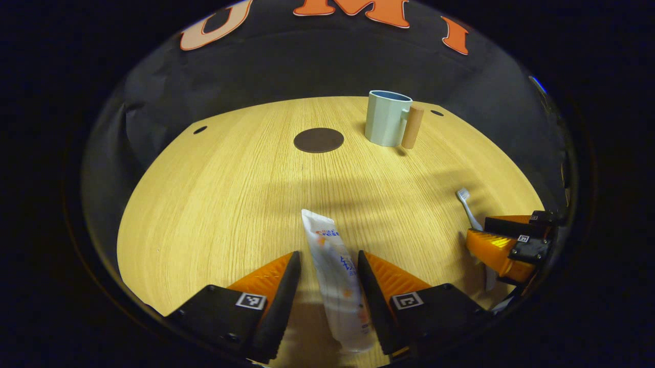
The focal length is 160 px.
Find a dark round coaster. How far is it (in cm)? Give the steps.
Location: (318, 140)
Edge pixels: (293, 140), (344, 140)
Apparent size = 344 − 293 = 51 px
True size ≈ 9.5 cm
Distance = focal length × true size / apparent size = 160 × 9.5 / 51 = 29.8 cm
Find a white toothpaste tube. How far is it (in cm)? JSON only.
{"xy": [335, 276], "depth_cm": 12.1}
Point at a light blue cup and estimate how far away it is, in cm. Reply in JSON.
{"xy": [385, 119], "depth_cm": 24.2}
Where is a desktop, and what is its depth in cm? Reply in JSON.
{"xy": [215, 194], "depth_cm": 21.2}
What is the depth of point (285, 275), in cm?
10.0
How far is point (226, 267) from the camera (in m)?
0.139
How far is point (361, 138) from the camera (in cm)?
30.2
